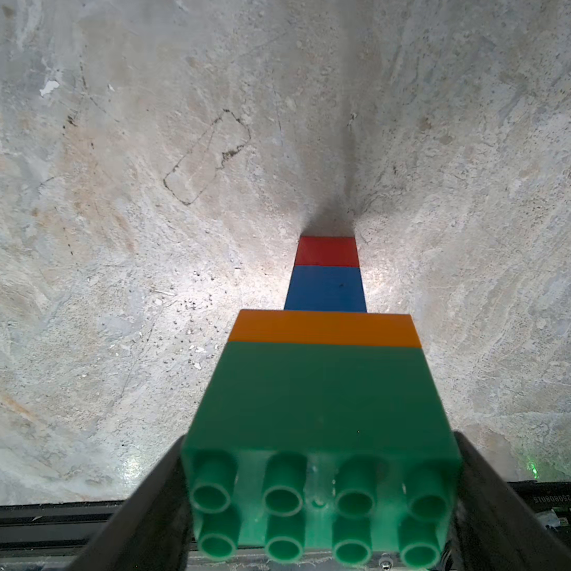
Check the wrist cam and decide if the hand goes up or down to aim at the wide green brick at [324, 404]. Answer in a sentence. To point right at the wide green brick at [324, 404], the image-frame shift for the gripper is up.
